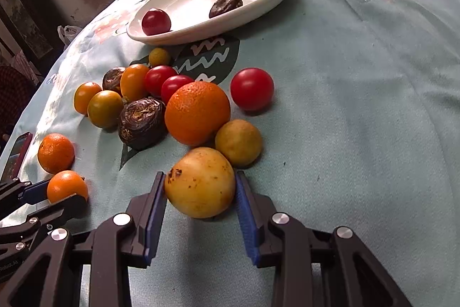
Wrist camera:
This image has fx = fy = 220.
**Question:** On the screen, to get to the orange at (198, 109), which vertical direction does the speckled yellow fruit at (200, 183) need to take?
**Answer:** up

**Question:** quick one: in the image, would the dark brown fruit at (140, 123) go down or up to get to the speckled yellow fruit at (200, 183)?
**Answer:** down

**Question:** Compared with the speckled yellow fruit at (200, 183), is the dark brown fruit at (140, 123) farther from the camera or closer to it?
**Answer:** farther

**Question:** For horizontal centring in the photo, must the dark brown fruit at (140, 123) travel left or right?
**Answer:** right

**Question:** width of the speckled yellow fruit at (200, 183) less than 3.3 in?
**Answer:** Yes

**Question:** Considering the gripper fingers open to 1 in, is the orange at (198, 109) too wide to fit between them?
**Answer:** Yes

